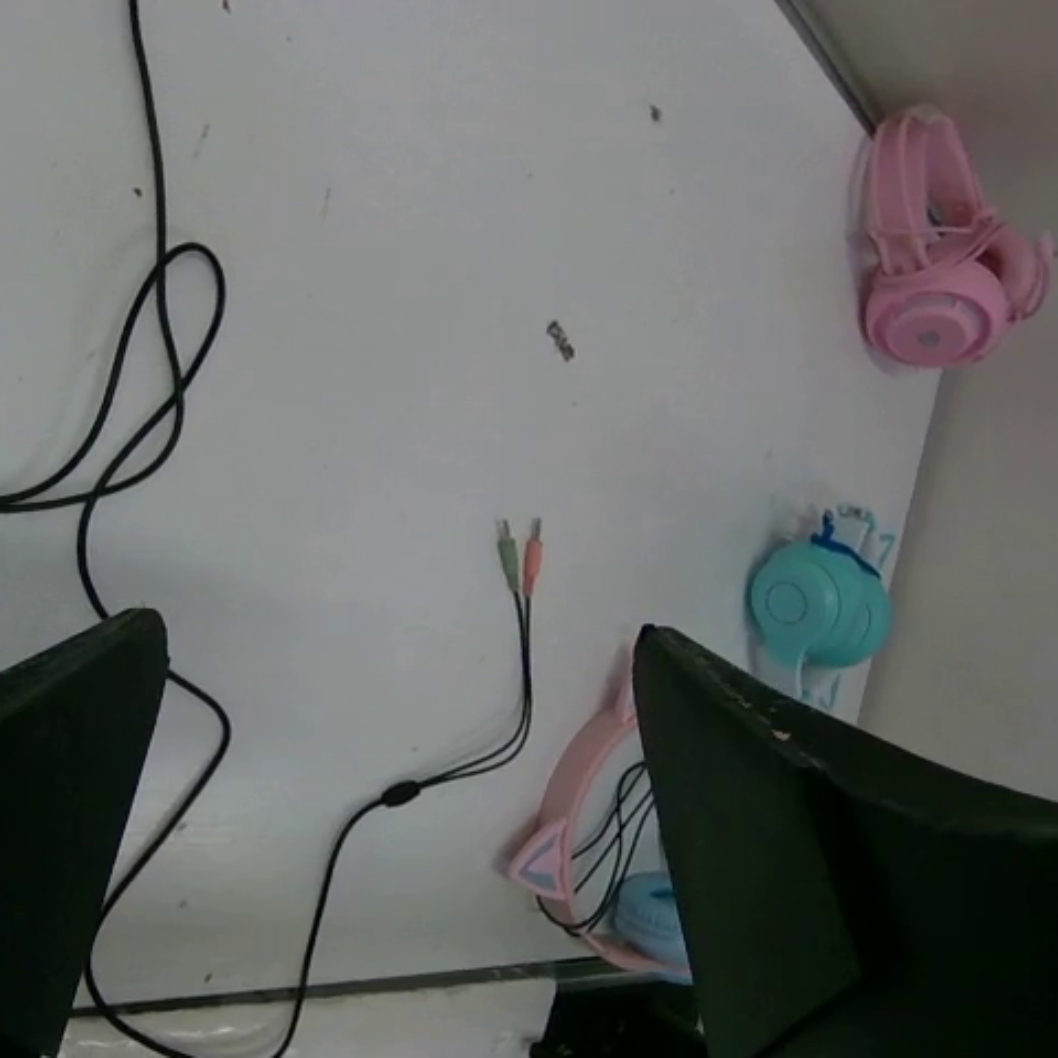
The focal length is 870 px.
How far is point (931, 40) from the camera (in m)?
0.67
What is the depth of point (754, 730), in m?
0.09
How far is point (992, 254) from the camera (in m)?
0.74
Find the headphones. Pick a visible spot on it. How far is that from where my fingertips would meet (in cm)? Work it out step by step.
Where the fingertips would meet: at (394, 634), depth ≈ 14.9 cm
Headphones: at (955, 281), depth ≈ 68.6 cm
Forward = object depth - fingertip depth = 68.6 - 14.9 = 53.7 cm
Right of the fingertips ≈ 42.7 cm
Down from the fingertips ≈ -22.2 cm
Distance = √(forward² + right² + down²) = √(53.7² + 42.7² + (-22.2)²) = 72.1 cm
